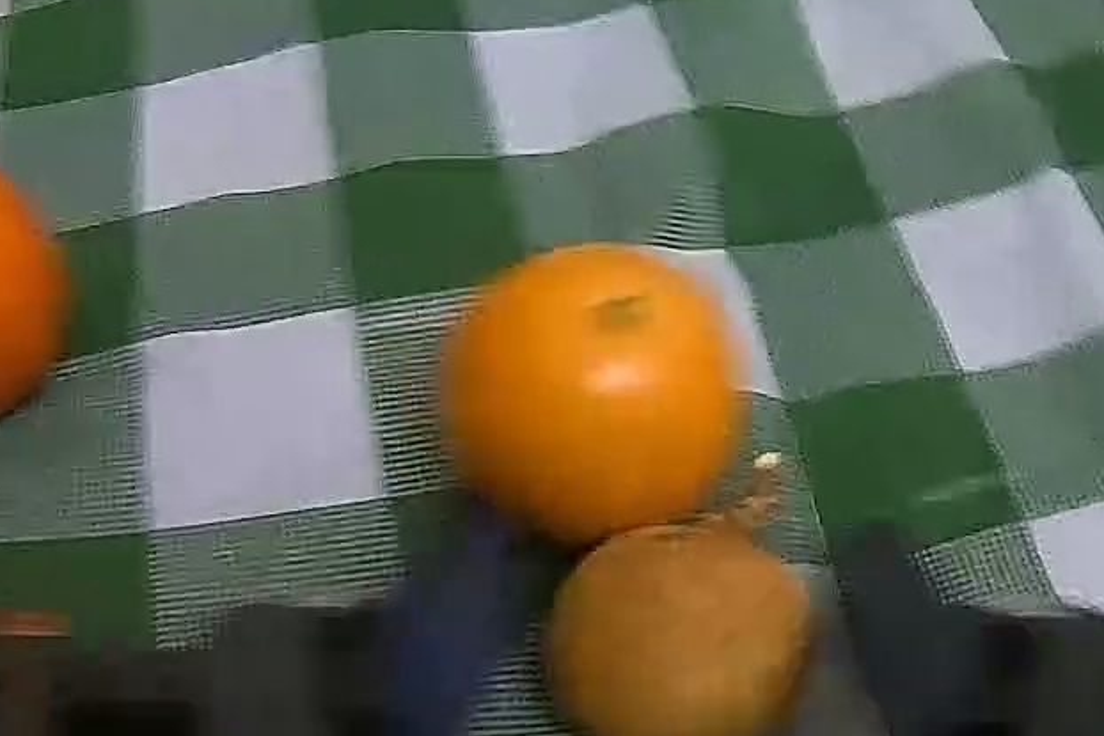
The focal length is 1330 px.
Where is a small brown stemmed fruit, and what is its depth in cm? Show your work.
Position in the image: (680, 641)
Endpoints: (544, 665), (813, 624)
Apparent span = √((813 − 544)² + (665 − 624)²) = 272 px
Actual span ≈ 3.1 cm
Depth = focal length × actual span / apparent span = 1330 × 3.1 / 272 = 15.2 cm
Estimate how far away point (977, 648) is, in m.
0.097
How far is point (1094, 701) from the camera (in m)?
0.081
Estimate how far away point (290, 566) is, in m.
0.167
